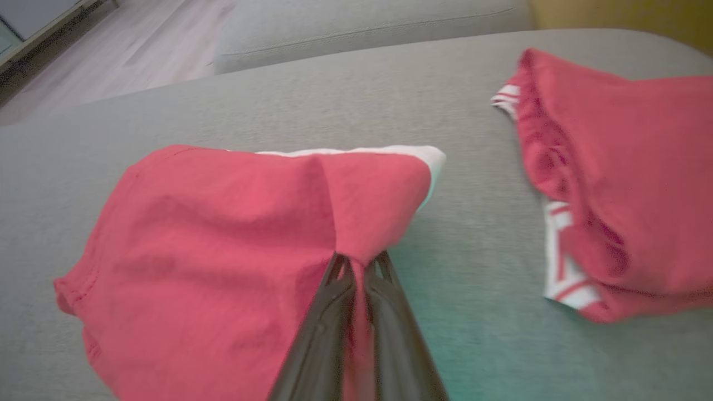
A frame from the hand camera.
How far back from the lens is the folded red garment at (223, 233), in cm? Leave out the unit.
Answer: 11.9
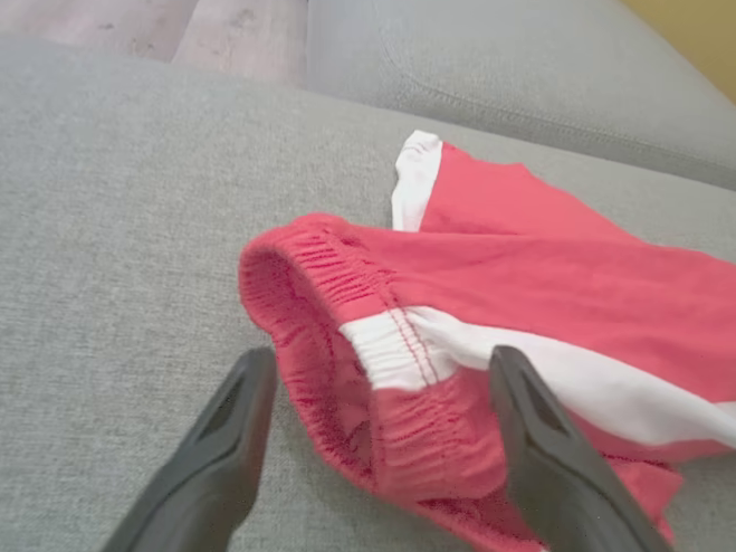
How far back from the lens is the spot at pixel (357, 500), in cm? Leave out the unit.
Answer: 15.7
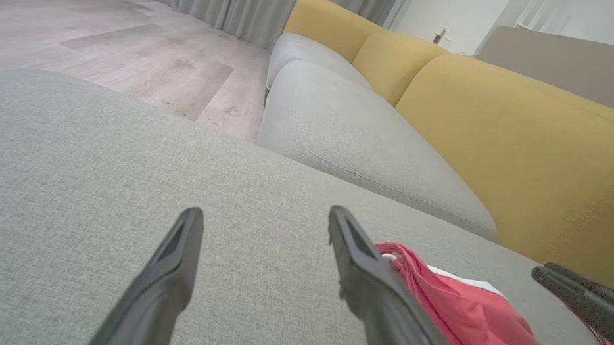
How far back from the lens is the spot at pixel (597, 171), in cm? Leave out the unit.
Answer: 72.0
